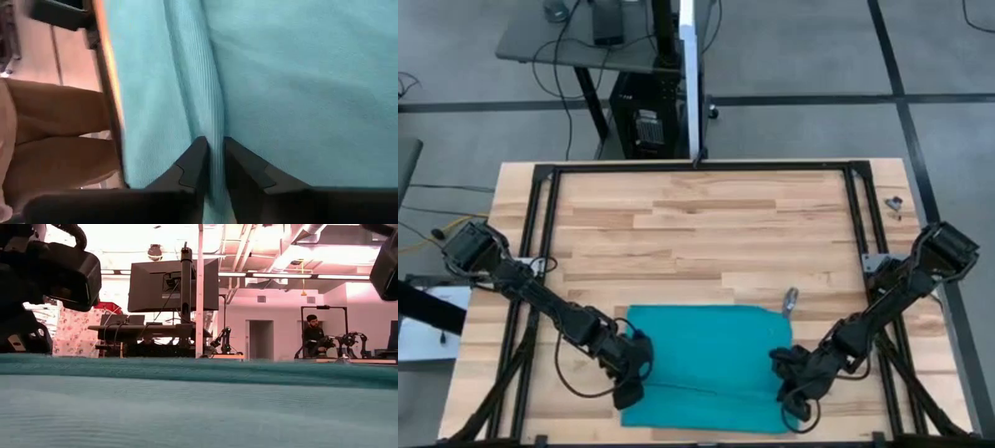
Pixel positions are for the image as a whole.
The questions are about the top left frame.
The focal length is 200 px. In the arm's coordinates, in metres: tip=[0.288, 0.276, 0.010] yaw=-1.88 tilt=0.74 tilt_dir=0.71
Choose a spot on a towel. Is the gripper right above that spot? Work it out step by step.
Towel: at (299, 81)
Spot straight below the gripper: (217, 147)
Error right in the image ≈ 0.038 m
Error up in the image ≈ 0.033 m
Image right, in the arm's axes = (cos(yaw), sin(yaw)) = (cos(-1.88), sin(-1.88)) = (-0.304, -0.953)
Image up, in the arm's axes = (-sin(yaw), cos(yaw)) = (0.953, -0.304)
Move = error right × image right + error up × image up = 0.038 × (-0.304, -0.953) + 0.033 × (0.953, -0.304) = (0.020, -0.046) m
Target = tip + move = (0.288, 0.276) + (0.020, -0.046) = (0.308, 0.230) m
Length of the move = √(0.020² + (-0.046)²) = 0.050 m
Lined up (within 0.02 m)? 0.050 ≥ 0.02, so no
